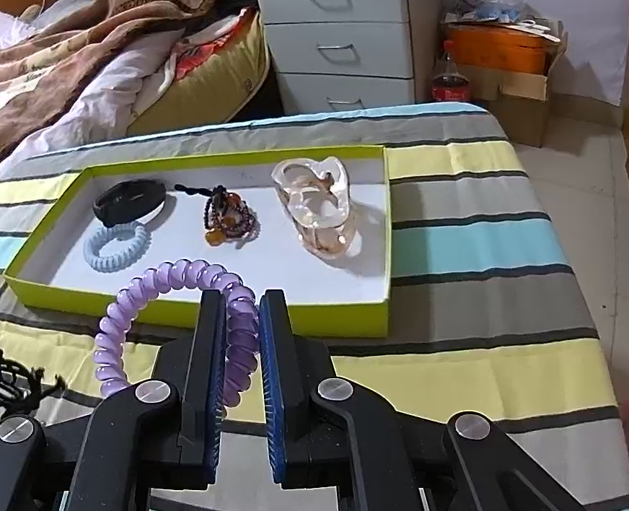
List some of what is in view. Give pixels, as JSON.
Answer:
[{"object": "purple spiral hair tie", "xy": [169, 279]}, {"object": "cord", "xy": [3, 380]}]

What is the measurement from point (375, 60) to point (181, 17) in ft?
1.648

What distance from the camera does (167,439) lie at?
71mm

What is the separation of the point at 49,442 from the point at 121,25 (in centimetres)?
110.6

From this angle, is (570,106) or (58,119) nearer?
(58,119)

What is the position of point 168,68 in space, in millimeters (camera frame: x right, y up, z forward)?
(-330, 429, 917)

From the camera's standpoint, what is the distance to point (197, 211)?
356mm

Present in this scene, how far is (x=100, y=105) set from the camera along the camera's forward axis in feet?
2.367

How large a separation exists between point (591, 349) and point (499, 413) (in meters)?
0.070

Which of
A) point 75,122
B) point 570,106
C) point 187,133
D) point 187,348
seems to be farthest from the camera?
point 570,106

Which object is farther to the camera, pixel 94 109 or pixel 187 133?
pixel 94 109

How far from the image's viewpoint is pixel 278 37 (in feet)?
3.400

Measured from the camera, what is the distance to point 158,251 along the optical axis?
32.6 centimetres

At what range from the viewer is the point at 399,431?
0.074 metres

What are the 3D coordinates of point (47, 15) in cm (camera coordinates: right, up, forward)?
(-113.9, 103.0, 146.7)

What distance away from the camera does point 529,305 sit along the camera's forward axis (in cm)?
25.0

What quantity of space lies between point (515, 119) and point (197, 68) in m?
0.879

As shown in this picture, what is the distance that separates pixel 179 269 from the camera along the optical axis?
13.0cm
